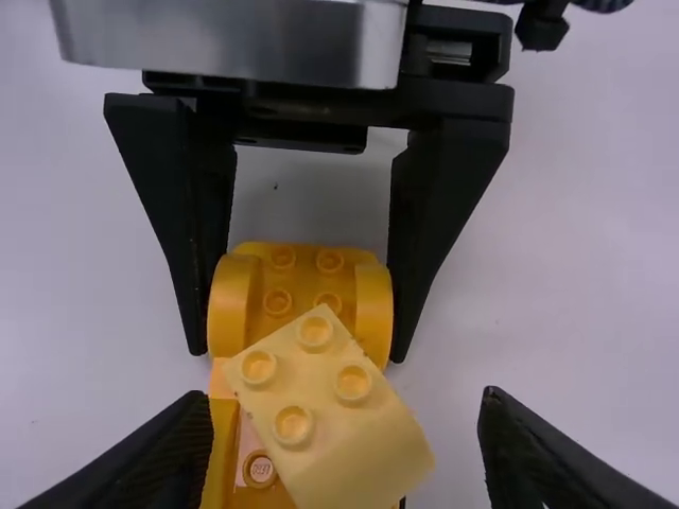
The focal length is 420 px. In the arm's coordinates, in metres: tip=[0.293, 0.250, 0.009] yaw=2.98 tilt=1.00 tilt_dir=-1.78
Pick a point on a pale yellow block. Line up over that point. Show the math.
Pale yellow block: at (340, 429)
Spot straight below the gripper: (343, 413)
Offset right in the picture ≈ -0.001 m
Offset up in the picture ≈ -0.003 m
Picture right, in the arm's axes = (cos(yaw), sin(yaw)) = (cos(2.98), sin(2.98)) = (-0.987, 0.161)
Picture up, in the arm's axes = (-sin(yaw), cos(yaw)) = (-0.161, -0.987)
Move = offset right × picture right + offset up × picture up = -0.001 × (-0.987, 0.161) + (-0.003) × (-0.161, -0.987) = (0.001, 0.003) m
Target = tip + move = (0.293, 0.250) + (0.001, 0.003) = (0.294, 0.253) m
Length of the move = √(0.001² + 0.003²) = 0.003 m
Already lined up (within 0.02 m)? 0.003 < 0.02, so yes
